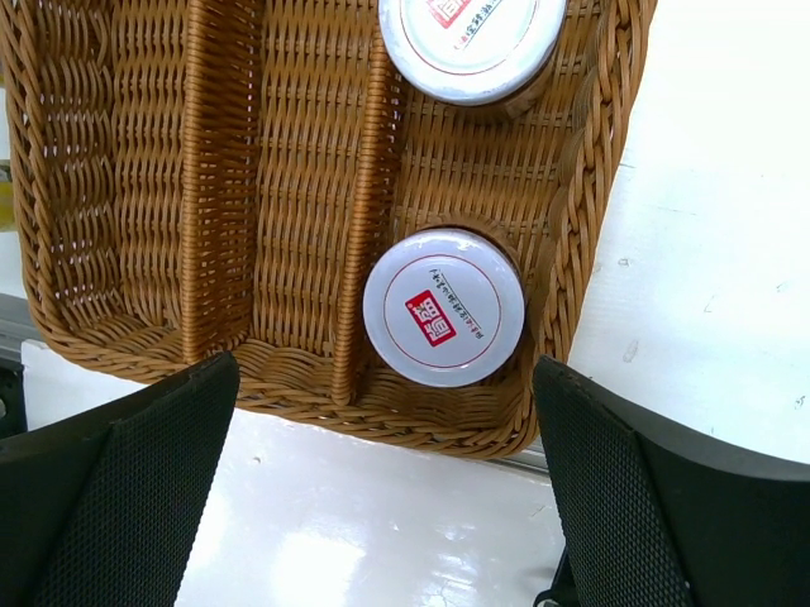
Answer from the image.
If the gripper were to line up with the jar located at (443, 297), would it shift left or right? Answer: right
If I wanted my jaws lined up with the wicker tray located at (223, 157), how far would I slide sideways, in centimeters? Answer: 9.0 to the left
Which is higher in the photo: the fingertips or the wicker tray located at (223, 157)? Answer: The wicker tray located at (223, 157)
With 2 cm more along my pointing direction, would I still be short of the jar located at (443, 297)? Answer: Yes
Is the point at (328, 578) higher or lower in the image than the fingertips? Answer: Lower
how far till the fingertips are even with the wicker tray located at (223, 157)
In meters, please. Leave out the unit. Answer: 0.143
